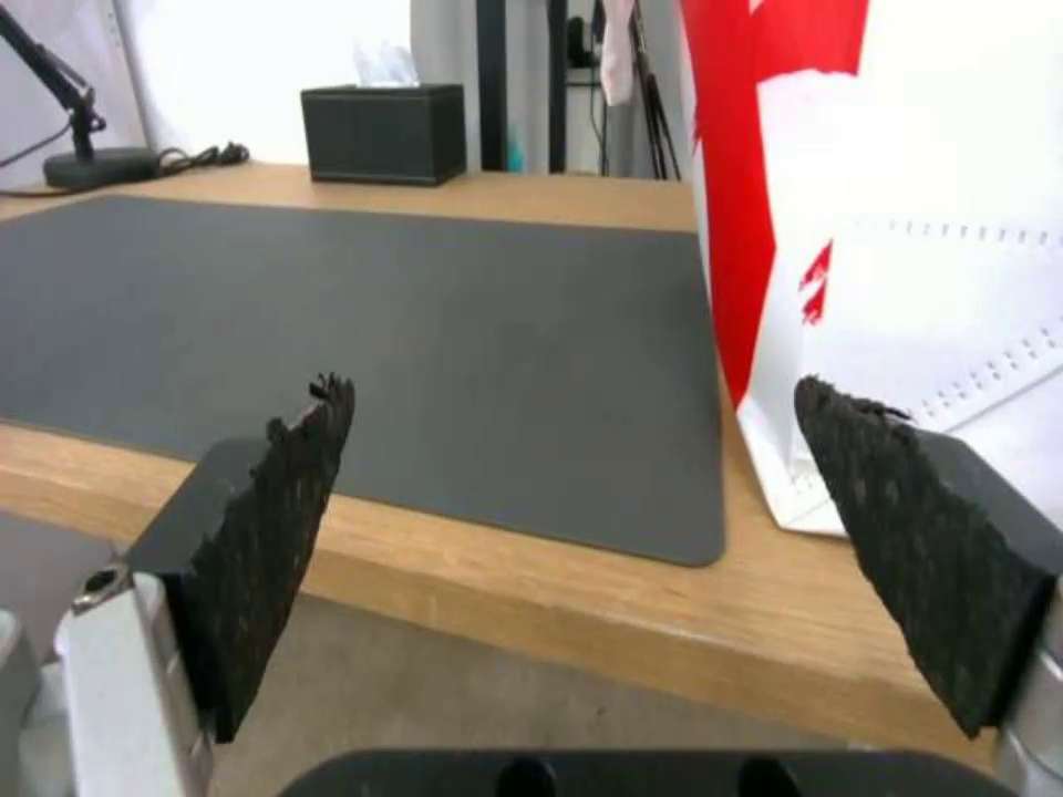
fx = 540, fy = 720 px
What's your best estimate of how long the black tissue box at column 367, row 134 is?
227 mm.

Depth reading at the black tissue box at column 367, row 134?
756 mm.

Could you estimate how far the takeout bag at column 876, row 140 is from the camera?
197 mm.

